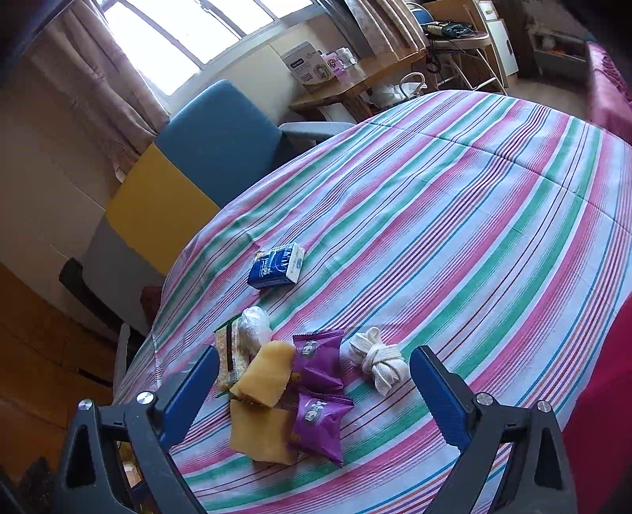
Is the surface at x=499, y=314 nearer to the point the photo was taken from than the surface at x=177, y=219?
yes
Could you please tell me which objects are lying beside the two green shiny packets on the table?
The shiny packets are purple, not green; two tan blocks lie beside them.
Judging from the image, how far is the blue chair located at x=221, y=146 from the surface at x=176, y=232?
Estimated: 37.6 cm.
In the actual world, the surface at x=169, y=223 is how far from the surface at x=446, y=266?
Straight line: 95.1 cm.
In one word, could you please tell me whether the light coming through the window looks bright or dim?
Bright
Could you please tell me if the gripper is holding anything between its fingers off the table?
No, the gripper's fingers are open and not holding anything.
